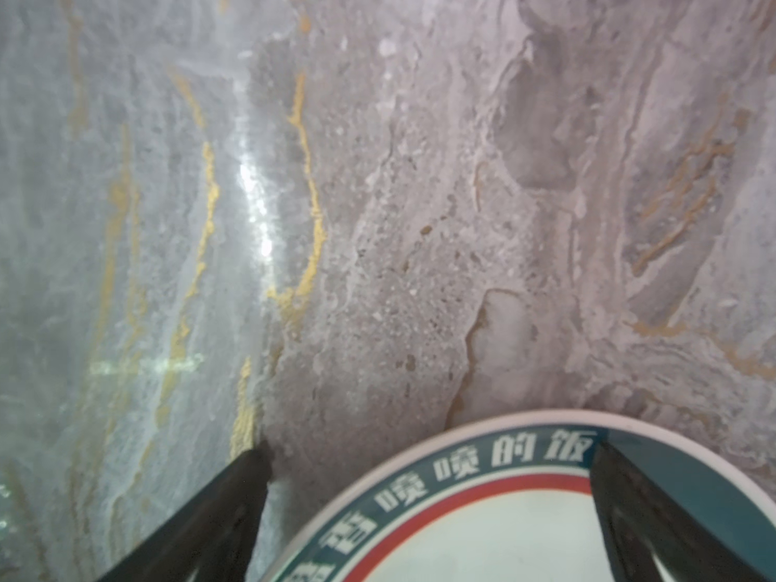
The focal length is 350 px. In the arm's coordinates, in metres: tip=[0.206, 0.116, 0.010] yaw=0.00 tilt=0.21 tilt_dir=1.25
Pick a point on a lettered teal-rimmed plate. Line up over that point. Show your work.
Lettered teal-rimmed plate: pixel (476, 507)
Going straight down, the gripper lands at: (426, 464)
Gap right in the picture: about 0.014 m
Gap up in the picture: about -0.014 m
Picture right, in the arm's axes = (cos(yaw), sin(yaw)) = (cos(0.00), sin(0.00)) = (1.000, 0.000)
Picture up, in the arm's axes = (-sin(yaw), cos(yaw)) = (0.000, 1.000)
Move = gap right * picture right + gap up * picture up = 0.014 * (1.000, 0.000) + (-0.014) * (0.000, 1.000) = (0.014, -0.014) m
Goal = tip + move = (0.206, 0.116) + (0.014, -0.014) = (0.220, 0.102) m
Length of the move = sqrt(0.014^2 + (-0.014)^2) = 0.01980 m
Lined up before the move (within 0.02 m)? 0.01980 < 0.02, so yes
